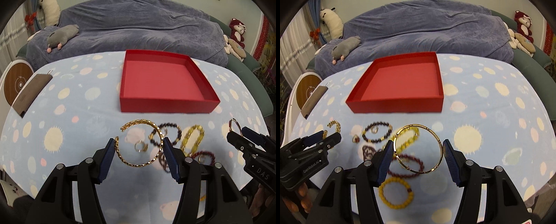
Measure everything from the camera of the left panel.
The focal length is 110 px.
[request] Tell me by how much the point at (161, 54) is farther from the camera than the empty red box at (165, 106). Give it in centimeters.
[reply] 12.7
[request] How much more distant than the point at (61, 71) is the blue-grey cover at (138, 31)? Give it in centimeters.
[reply] 46.9
[request] Estimate the distance from the camera to the point at (161, 181). Give it in centimeters.
[reply] 15.3
[request] I'd like to know the distance between the empty red box at (165, 106) and the blue-grey cover at (138, 31). Give it in centimeters.
[reply] 96.6
[request] Judging by depth only, is the point at (87, 160) nearer to the viewer than the point at (125, 58)?
[reply] Yes.
[request] So how far away from us is the point at (215, 151) in this picture? Give it in centimeters.
[reply] 18.6
[request] depth from camera for the point at (80, 106)
Give it in centimeters.
[reply] 23.6
